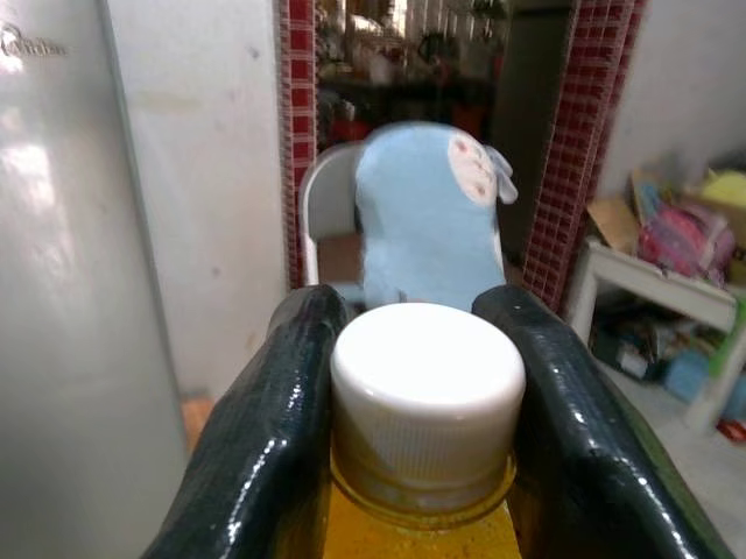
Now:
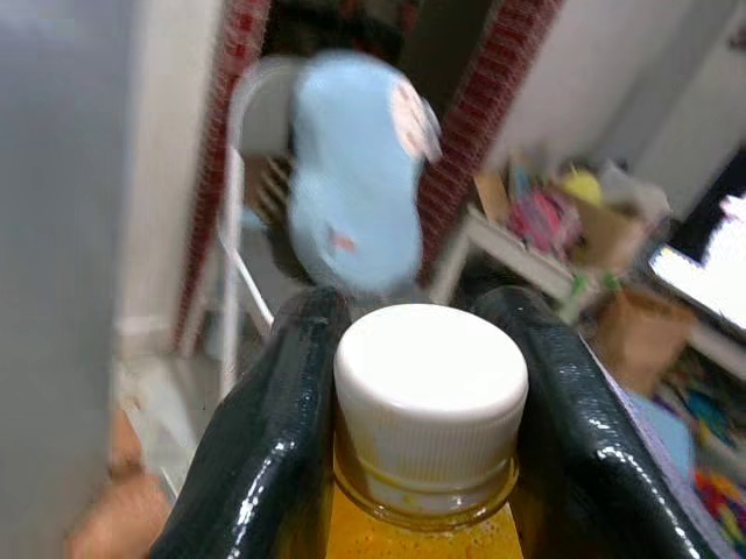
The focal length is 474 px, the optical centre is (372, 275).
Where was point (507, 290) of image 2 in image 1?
on the gripper
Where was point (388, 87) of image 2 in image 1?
[443, 145]
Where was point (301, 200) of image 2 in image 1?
[368, 271]
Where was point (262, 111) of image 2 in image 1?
[326, 195]
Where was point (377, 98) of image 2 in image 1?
[432, 157]
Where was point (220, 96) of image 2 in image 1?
[292, 191]
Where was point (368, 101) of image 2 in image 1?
[423, 163]
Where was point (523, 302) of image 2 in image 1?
on the gripper
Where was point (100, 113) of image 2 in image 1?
[116, 240]
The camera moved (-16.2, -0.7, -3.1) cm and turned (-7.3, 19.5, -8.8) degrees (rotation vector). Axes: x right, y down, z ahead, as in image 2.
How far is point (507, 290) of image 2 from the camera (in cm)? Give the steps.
Match in image 1: it moves with the camera, so can't triangulate
Depth by eye ~ 8.9 cm
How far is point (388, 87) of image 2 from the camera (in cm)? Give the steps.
Match in image 1: (443, 145)
Lens distortion: small
With the camera's turn undone = (443, 145) rotated by (7.3, -19.5, 8.8) degrees = (305, 77)
Parallax in x = 305 - 388 = -83 px
Pixels from centre = 305 - 372 = -67 px
Depth = (focal length * move right - pixels from centre * move ahead) / parallax = (474 * (-16.2) - (-67) * (-3.1)) / (-83) = (-7678.8 - 207.7) / (-83) = -7886.5 / (-83) = 95.0 cm
